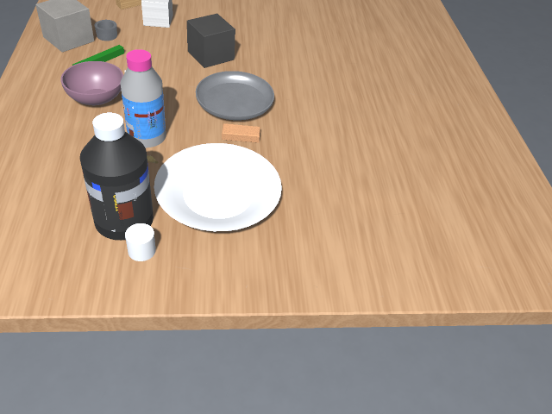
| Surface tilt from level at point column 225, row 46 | 90 degrees |
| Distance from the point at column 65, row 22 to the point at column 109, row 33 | 7.5 centimeters |
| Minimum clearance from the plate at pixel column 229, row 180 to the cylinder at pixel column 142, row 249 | 3.1 centimeters |
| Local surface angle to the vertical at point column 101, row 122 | 90 degrees |
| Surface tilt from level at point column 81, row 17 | 90 degrees |
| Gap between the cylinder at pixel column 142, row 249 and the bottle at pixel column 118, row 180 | 0.6 centimeters |
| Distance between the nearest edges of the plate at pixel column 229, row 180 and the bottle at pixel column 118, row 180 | 0.7 centimeters |
